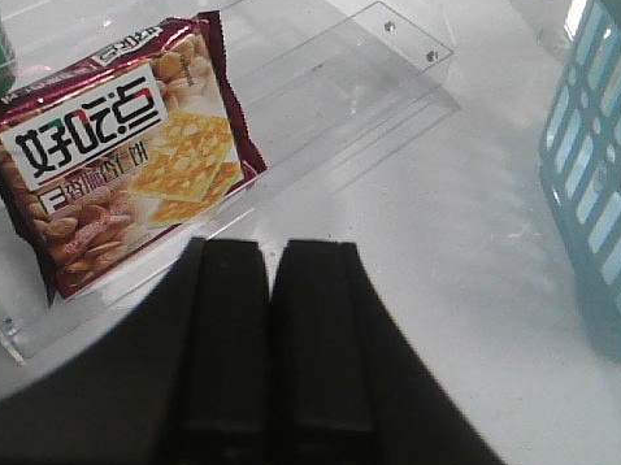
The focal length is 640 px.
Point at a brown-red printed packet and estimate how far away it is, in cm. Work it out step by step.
Pixel: (109, 151)
Endpoints: (9, 211), (227, 76)
Size in the image = sqrt((227 - 9)^2 + (211 - 76)^2) = 256 px
Real size ≈ 13.3 cm
Distance = focal length * real size / size in the image = 640 * 13.3 / 256 = 33.2 cm
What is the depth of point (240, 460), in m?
0.07
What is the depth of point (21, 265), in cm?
38.3
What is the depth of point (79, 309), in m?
0.37
